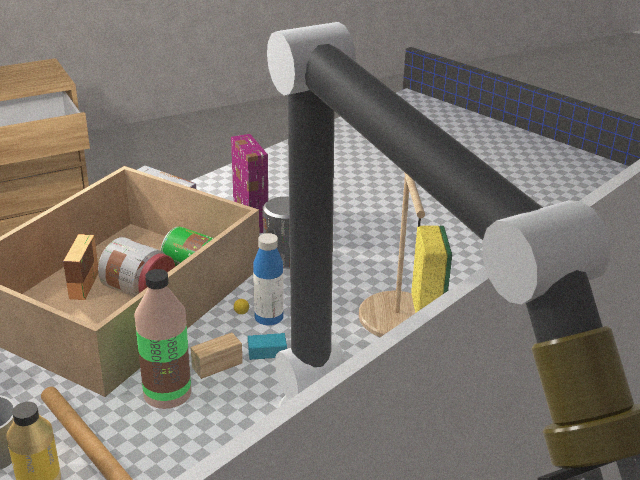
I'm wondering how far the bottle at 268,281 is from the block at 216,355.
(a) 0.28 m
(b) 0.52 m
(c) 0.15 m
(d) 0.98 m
c
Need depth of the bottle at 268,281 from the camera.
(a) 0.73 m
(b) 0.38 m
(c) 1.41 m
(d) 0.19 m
c
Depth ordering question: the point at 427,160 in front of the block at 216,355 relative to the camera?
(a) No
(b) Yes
b
